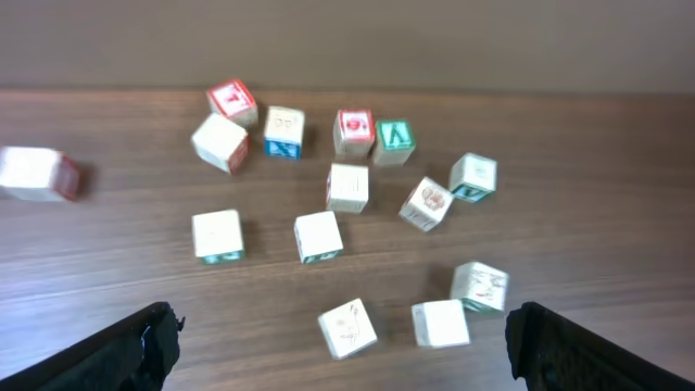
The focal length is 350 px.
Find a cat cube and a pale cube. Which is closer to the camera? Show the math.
Cat cube: pixel (428, 202), depth: about 28.8 cm
Pale cube: pixel (438, 315), depth: about 25.5 cm
Depths: 25.5 < 28.8
Closer: pale cube
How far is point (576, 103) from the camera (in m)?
0.412
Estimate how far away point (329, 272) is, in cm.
28.3
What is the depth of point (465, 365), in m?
0.274
